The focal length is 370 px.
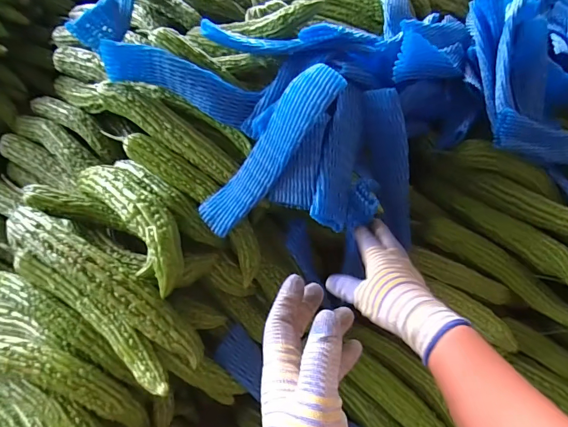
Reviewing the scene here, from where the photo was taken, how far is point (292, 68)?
0.505m

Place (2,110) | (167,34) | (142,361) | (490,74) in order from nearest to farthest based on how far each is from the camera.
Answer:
(142,361), (167,34), (490,74), (2,110)

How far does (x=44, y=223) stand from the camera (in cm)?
48.0

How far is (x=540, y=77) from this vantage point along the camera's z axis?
57.6cm

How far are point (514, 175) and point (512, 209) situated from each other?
51 millimetres

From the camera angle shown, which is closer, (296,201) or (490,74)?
(296,201)

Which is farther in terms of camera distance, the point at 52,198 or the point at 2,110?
the point at 2,110

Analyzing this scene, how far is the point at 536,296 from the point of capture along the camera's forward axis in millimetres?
544

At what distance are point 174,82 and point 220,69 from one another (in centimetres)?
6.3

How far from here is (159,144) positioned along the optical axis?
0.506 m

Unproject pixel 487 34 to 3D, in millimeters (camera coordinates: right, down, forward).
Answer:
(315, -276, 580)

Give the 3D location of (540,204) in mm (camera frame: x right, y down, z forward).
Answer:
(371, -12, 541)

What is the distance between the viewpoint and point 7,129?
30.41 inches

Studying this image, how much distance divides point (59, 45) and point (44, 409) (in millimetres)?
596

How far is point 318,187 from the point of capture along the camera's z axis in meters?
0.443

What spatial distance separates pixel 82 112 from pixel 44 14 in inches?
11.35

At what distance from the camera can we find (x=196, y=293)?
54.2cm

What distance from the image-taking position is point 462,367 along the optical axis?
0.954 feet

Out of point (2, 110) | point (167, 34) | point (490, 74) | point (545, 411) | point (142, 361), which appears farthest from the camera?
point (2, 110)

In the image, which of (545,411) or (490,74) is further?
(490,74)

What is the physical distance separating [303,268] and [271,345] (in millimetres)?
251

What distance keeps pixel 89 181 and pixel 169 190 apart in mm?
114

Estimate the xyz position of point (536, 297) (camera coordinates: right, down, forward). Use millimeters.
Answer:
(367, 122, 544)
